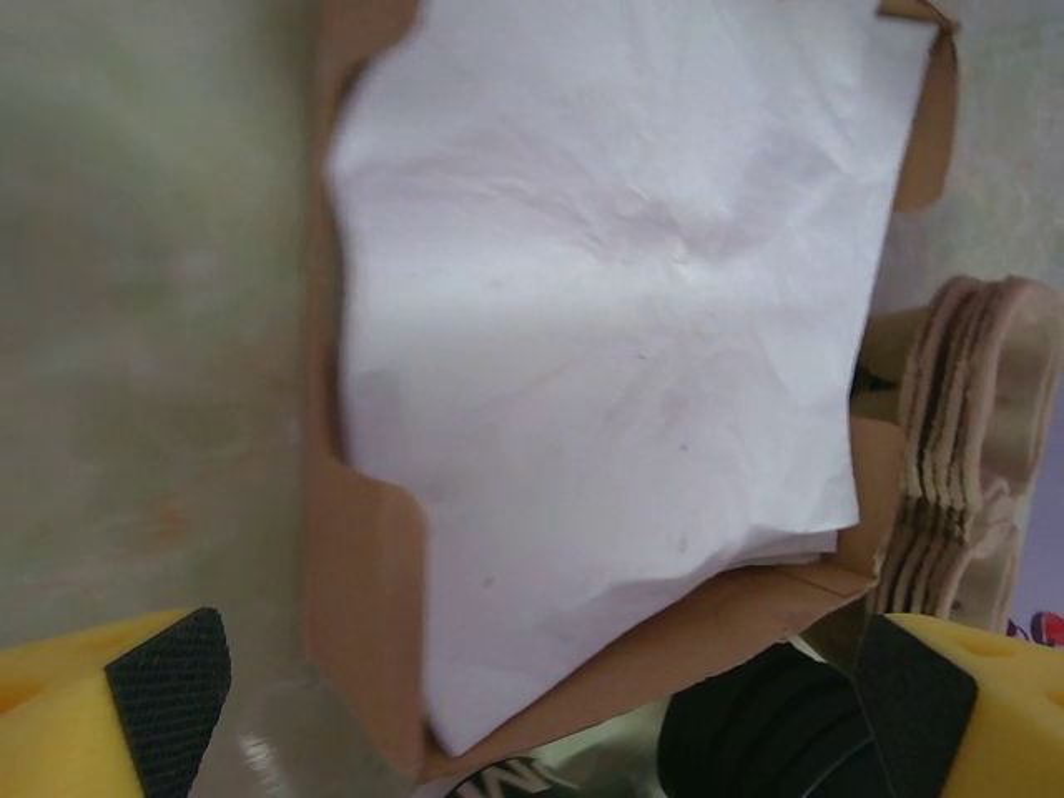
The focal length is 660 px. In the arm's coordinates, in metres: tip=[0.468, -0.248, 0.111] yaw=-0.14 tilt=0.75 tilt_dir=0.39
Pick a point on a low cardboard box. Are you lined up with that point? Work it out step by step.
Low cardboard box: at (363, 594)
Spot straight below the gripper: (407, 523)
Gap right in the picture ≈ -0.006 m
Gap up in the picture ≈ -0.018 m
Picture right, in the arm's axes = (cos(yaw), sin(yaw)) = (cos(-0.14), sin(-0.14)) = (0.990, -0.140)
Picture up, in the arm's axes = (-sin(yaw), cos(yaw)) = (0.140, 0.990)
Move = gap right · picture right + gap up · picture up = -0.006 · (0.990, -0.140) + (-0.018) · (0.140, 0.990) = (-0.008, -0.017) m
Target = tip + move = (0.468, -0.248) + (-0.008, -0.017) = (0.460, -0.265) m
Distance to move = √((-0.008)² + (-0.017)²) = 0.019 m
Lined up (within 0.02 m)? 0.019 < 0.02, so yes
